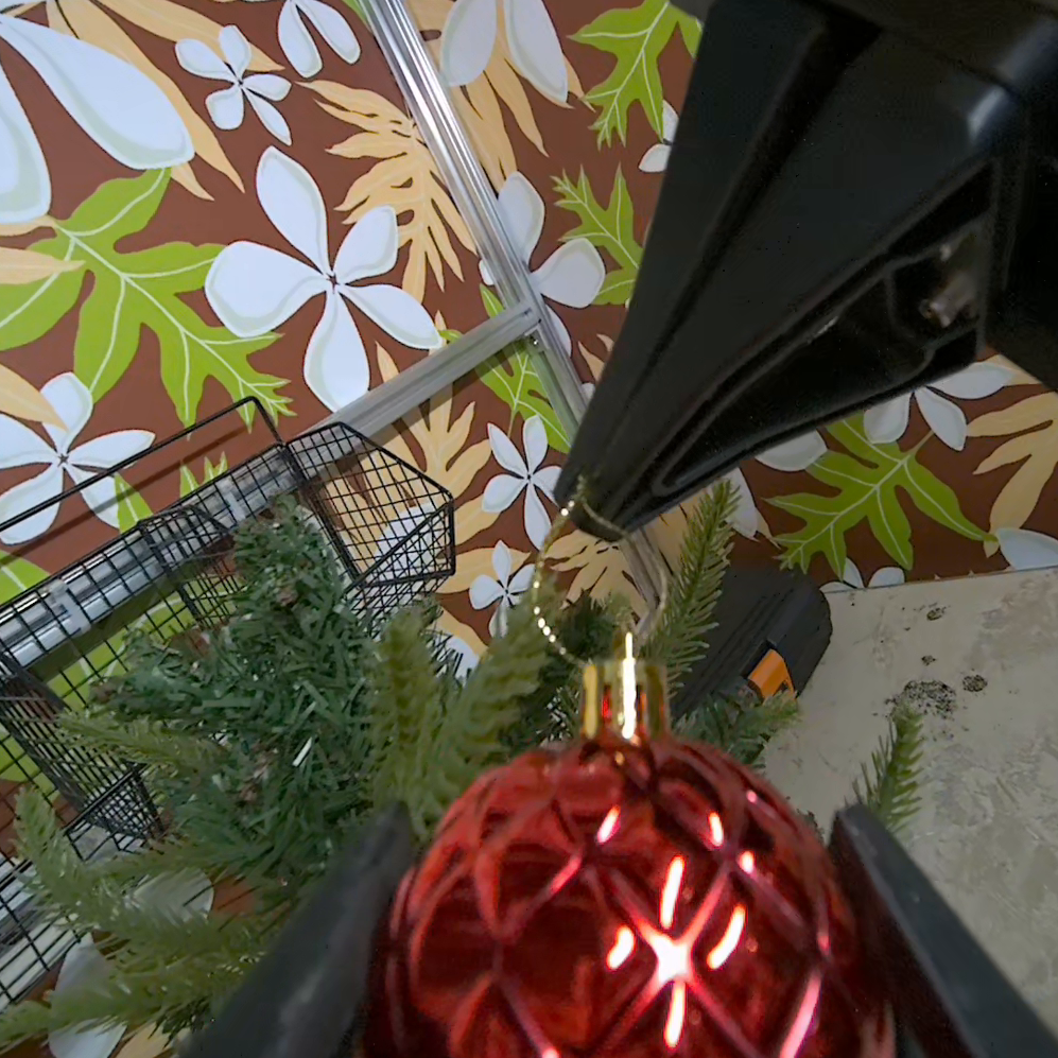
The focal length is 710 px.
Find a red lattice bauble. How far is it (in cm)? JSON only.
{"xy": [619, 936], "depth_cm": 6.1}
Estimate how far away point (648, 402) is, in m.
0.11
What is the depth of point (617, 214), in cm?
76.1
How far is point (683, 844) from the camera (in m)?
0.07
